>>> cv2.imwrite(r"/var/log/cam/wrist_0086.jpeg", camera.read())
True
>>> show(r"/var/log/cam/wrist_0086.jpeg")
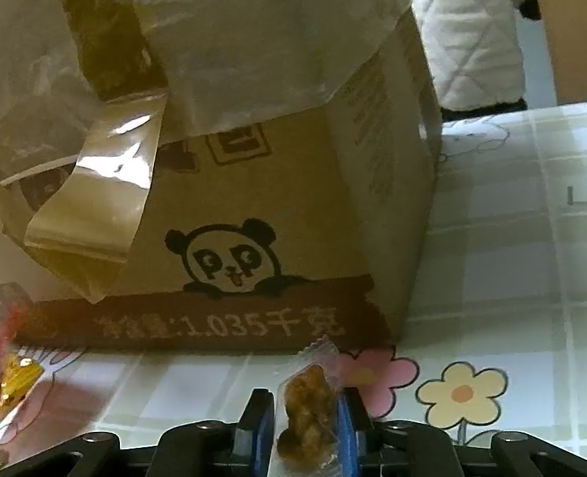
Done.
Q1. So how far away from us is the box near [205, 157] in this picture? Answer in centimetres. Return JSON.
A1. {"result_cm": 17.1}

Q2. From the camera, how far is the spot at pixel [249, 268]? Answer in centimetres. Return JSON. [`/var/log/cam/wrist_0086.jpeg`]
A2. {"result_cm": 19.4}

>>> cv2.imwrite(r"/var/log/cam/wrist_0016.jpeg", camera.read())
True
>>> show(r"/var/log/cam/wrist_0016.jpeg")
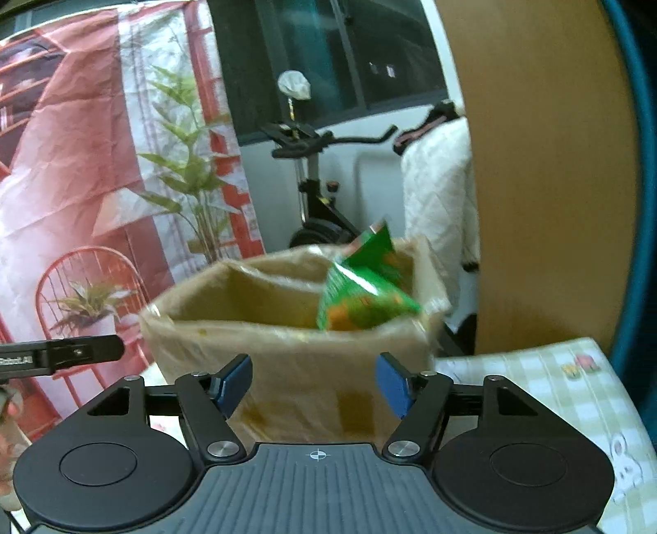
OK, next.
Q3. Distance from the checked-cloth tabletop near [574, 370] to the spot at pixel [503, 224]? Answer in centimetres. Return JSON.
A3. {"result_cm": 29.6}

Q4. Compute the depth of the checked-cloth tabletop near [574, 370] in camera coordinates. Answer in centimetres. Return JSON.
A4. {"result_cm": 35.1}

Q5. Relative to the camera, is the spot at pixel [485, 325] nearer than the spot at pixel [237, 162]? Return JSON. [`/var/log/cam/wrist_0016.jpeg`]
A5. {"result": true}

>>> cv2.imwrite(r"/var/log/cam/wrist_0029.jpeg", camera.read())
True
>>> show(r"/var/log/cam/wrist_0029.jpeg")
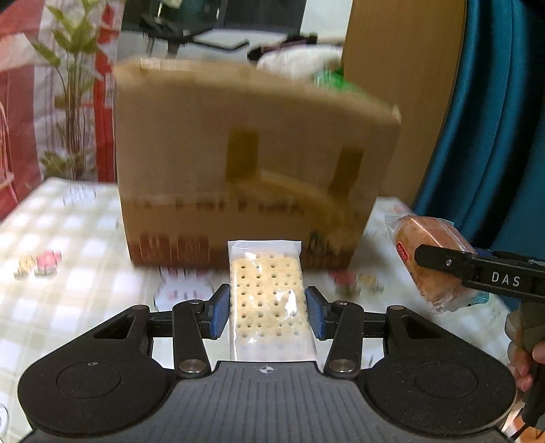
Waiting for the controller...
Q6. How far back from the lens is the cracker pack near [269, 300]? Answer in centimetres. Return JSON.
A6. {"result_cm": 13.7}

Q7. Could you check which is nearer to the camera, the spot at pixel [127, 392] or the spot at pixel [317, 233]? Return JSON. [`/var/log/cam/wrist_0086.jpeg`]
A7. {"result": "spot at pixel [317, 233]"}

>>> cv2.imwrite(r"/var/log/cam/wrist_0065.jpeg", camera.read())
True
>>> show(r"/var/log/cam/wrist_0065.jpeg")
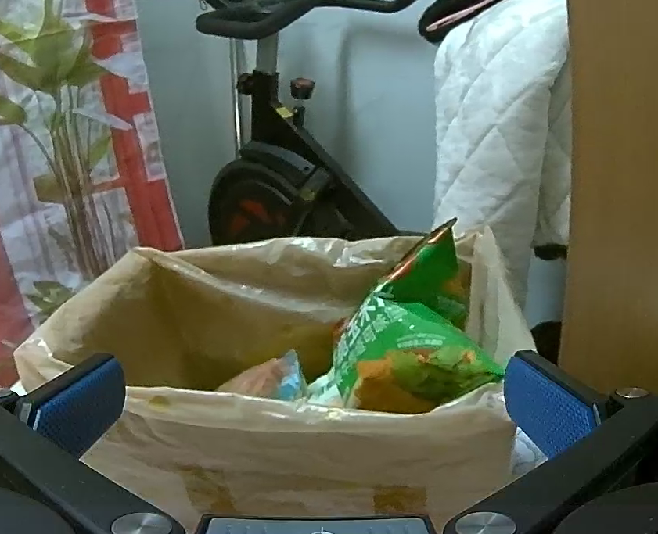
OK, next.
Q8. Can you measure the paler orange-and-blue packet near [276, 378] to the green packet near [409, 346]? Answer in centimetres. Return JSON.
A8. {"result_cm": 15.1}

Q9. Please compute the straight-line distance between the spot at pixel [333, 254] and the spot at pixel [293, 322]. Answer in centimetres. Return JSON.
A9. {"result_cm": 7.0}

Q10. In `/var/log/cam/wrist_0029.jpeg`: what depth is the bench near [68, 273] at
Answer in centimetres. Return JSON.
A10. {"result_cm": 26.4}

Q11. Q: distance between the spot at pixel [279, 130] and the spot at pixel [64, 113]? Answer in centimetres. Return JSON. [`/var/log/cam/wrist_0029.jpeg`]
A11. {"result_cm": 94.0}

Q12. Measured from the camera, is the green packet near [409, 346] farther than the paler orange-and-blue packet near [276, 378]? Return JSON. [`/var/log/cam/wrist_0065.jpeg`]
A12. {"result": false}

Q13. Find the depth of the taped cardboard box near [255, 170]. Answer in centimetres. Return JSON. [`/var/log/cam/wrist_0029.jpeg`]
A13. {"result_cm": 23.0}

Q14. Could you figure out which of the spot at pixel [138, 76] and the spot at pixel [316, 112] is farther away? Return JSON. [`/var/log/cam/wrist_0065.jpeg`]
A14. {"result": "spot at pixel [316, 112]"}

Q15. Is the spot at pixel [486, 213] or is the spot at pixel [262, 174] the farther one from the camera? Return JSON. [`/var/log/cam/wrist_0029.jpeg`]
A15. {"result": "spot at pixel [486, 213]"}

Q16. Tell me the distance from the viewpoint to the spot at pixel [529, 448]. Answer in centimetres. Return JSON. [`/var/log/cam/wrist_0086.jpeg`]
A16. {"result_cm": 7.9}

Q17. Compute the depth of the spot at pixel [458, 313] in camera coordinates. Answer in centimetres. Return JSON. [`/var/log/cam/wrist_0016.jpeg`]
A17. {"result_cm": 88.6}

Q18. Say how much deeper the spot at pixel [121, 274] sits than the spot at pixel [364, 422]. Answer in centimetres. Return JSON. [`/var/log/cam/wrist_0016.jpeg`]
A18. {"result_cm": 67.0}

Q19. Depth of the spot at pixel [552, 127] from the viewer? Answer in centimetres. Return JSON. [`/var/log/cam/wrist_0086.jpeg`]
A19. {"result_cm": 30.9}

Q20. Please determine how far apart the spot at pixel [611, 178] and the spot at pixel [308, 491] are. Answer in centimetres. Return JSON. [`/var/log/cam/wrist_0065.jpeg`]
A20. {"result_cm": 49.5}

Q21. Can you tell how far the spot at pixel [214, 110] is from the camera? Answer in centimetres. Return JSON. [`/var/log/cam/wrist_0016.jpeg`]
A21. {"result_cm": 99.5}

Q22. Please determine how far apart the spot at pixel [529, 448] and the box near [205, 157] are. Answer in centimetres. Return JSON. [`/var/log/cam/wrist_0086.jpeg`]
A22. {"result_cm": 13.2}

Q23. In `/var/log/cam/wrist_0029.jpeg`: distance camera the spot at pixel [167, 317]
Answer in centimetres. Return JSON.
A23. {"result_cm": 8.8}

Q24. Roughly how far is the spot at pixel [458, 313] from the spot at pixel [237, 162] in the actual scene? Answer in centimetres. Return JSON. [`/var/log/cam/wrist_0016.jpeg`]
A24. {"result_cm": 97.2}

